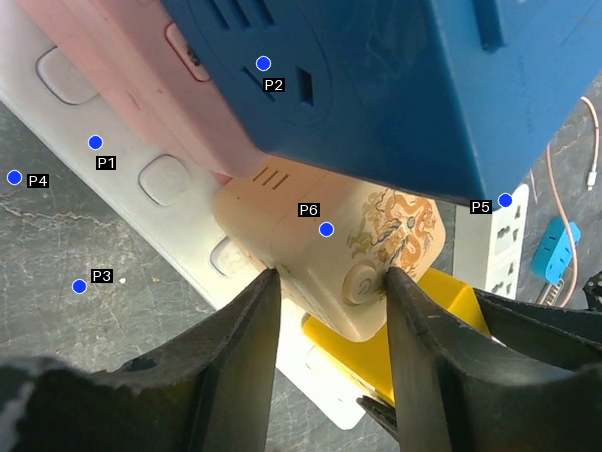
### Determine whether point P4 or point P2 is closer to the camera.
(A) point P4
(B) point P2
(B) point P2

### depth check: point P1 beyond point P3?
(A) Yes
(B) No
(B) No

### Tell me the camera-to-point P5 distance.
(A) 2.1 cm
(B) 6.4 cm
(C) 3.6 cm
(B) 6.4 cm

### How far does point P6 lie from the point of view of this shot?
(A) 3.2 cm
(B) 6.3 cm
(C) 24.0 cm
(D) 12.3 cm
(D) 12.3 cm

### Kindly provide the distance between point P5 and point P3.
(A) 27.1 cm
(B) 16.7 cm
(B) 16.7 cm

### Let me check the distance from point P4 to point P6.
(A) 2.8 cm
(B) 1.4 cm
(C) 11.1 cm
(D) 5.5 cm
(C) 11.1 cm

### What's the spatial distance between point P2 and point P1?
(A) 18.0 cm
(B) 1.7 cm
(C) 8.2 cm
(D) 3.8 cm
(C) 8.2 cm

